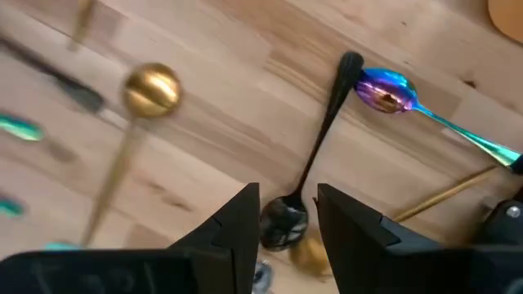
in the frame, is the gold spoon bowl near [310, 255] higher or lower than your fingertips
Lower

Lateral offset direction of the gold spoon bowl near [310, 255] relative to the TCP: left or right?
Right

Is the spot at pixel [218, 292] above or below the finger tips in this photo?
Below

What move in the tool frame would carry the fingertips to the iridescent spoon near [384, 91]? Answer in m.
0.088 meters right / 0.021 meters up / 0.129 meters forward

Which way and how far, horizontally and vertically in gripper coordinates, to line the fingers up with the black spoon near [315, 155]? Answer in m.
0.034 meters right / 0.039 meters down

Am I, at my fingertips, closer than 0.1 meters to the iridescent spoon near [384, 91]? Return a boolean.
False

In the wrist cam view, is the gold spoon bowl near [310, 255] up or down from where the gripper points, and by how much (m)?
0.130 meters down

